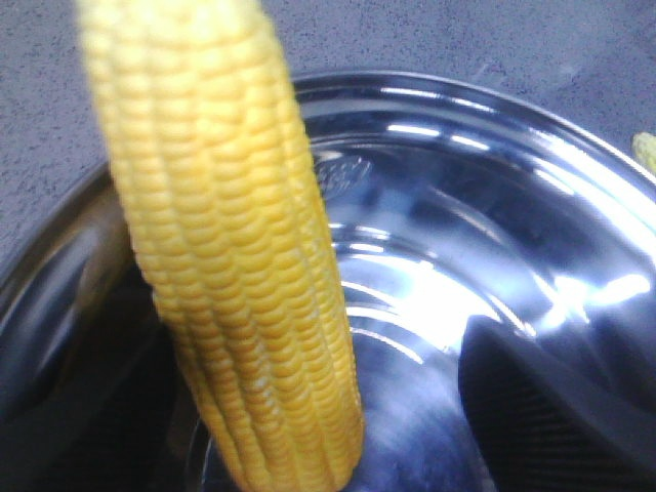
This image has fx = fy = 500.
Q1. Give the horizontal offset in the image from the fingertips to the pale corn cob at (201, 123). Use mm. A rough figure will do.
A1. Left by 20 mm

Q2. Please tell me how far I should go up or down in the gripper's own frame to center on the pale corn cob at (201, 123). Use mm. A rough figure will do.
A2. Up by 56 mm

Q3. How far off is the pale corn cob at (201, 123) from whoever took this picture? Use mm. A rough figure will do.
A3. Around 88 mm

